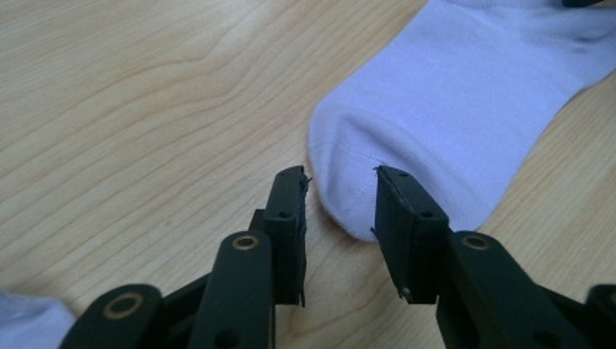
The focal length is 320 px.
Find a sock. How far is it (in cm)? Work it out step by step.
Location: (442, 112)
Endpoints: (398, 37), (521, 160)
Size in pixels = sqrt((521 - 398)^2 + (160 - 37)^2) = 174 px
Real size: about 8.1 cm
Depth = focal length * real size / size in pixels = 320 * 8.1 / 174 = 14.9 cm
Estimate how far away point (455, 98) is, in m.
0.14
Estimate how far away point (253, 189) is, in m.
0.12
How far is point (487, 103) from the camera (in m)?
0.14
